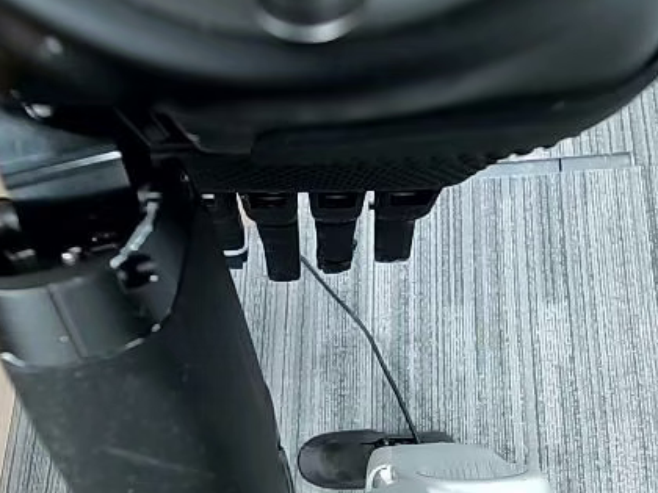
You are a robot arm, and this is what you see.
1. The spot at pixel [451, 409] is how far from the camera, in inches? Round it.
about 22 inches
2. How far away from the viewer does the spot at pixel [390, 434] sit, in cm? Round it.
about 55 centimeters
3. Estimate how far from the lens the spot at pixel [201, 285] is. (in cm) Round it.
about 6 centimeters
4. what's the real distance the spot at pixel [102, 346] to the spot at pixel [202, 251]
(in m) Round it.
about 0.02 meters
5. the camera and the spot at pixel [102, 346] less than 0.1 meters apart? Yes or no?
yes
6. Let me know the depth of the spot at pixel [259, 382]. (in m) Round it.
about 0.08 meters
